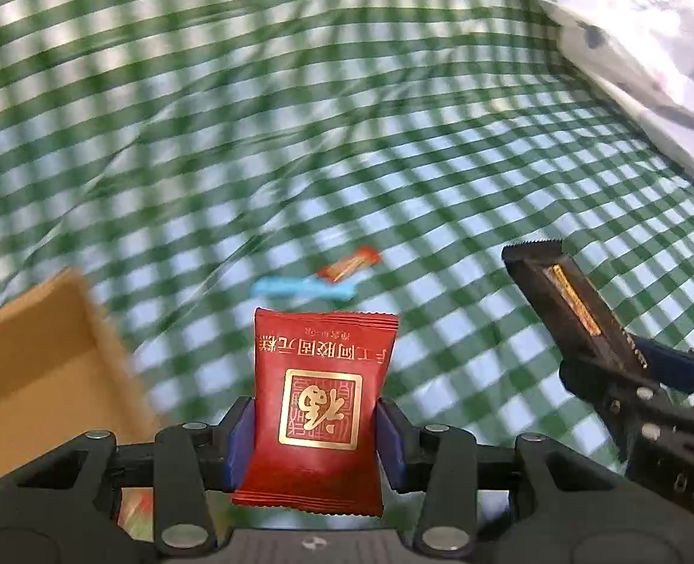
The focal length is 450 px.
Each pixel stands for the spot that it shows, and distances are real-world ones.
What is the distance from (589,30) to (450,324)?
655mm

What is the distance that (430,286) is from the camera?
48.6 centimetres

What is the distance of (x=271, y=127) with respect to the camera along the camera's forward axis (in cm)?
58.0

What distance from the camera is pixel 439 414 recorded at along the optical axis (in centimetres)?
38.7

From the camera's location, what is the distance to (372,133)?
643 millimetres

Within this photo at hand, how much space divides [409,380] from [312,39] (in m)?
0.47

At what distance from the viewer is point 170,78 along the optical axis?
517 mm

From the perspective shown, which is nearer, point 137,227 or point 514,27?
point 137,227

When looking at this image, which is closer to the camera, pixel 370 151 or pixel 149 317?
pixel 149 317

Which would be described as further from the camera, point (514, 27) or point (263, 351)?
point (514, 27)

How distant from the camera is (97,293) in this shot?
47.9 centimetres

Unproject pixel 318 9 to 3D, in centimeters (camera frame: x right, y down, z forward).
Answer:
(-3.4, -39.1, 55.0)

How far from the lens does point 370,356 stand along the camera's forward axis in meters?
0.15

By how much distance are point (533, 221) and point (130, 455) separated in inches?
22.16

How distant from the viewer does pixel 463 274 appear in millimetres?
494

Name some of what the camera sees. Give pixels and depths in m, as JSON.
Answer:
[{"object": "cloth", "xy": [151, 109], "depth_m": 0.521}, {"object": "small wrapper", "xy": [349, 265], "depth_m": 0.503}, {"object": "flat wrapper", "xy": [300, 288], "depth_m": 0.480}]

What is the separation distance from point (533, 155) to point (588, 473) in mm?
664

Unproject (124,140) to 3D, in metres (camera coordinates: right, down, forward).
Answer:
(-0.295, -0.194, 0.521)
